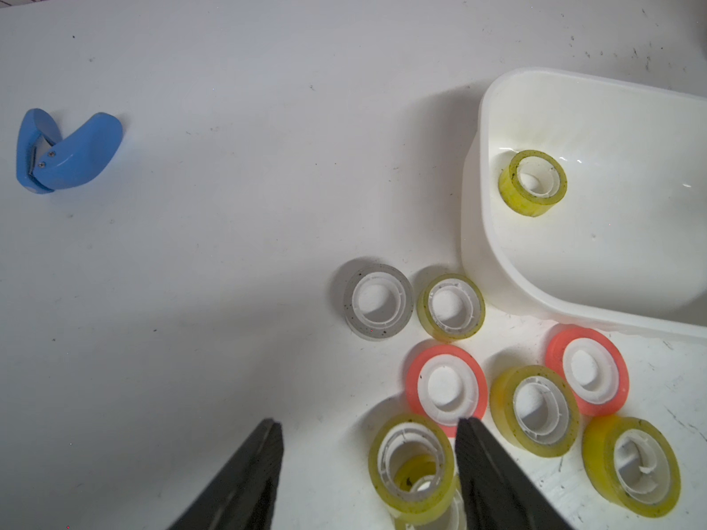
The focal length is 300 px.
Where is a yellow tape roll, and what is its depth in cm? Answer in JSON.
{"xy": [629, 457], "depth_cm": 19.6}
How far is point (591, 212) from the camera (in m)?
0.250
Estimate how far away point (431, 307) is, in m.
0.202
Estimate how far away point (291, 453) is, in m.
0.178
